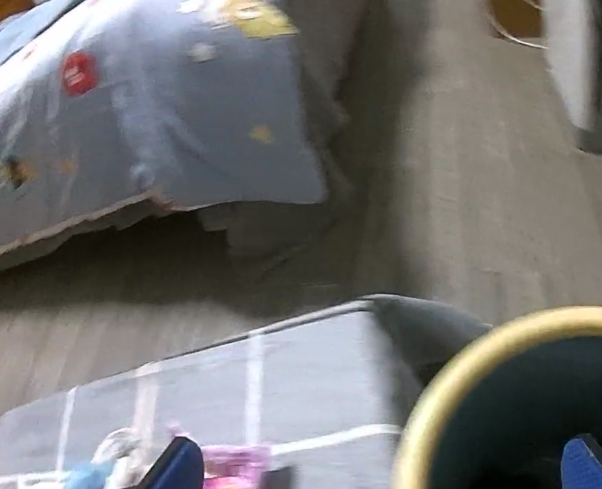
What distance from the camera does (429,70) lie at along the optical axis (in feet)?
3.822

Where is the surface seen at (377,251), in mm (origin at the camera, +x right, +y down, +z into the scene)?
(128, 11, 746)

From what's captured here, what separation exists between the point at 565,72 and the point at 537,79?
0.213 meters

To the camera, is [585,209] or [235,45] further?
[585,209]

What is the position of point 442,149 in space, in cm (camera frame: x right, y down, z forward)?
(28.7, -20.4, 88.6)

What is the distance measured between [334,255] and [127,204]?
0.383 m

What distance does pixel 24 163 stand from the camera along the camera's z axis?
761 mm

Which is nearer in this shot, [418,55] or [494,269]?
[494,269]

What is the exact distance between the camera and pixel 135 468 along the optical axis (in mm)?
357

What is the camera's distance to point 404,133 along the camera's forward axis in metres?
0.970

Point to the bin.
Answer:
(515,426)

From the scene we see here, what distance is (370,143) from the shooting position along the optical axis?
97.9 cm

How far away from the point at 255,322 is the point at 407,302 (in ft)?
1.184

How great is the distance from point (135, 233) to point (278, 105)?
0.656 metres

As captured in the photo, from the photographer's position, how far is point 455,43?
4.140 feet

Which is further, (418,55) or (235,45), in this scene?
(418,55)

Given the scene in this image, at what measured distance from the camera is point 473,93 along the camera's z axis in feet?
3.319

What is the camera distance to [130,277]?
37.51 inches
